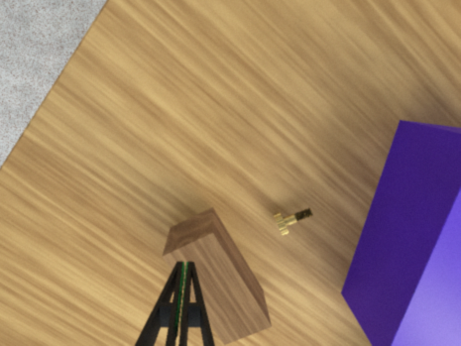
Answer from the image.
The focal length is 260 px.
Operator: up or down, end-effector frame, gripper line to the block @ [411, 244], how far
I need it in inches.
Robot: 0.3 in up
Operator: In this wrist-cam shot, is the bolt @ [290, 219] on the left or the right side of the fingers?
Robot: right
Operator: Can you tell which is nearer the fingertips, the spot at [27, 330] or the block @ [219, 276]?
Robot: the block @ [219, 276]
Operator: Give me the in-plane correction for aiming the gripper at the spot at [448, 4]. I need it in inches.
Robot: 5.6 in to the right, 5.1 in up
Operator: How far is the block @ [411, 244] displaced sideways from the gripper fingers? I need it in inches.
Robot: 4.8 in to the right
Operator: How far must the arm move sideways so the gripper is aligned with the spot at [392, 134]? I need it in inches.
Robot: 5.0 in to the right
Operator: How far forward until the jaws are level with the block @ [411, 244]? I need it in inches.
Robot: 0.3 in
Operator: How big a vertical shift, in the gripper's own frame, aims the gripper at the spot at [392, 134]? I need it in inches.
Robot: 2.3 in up
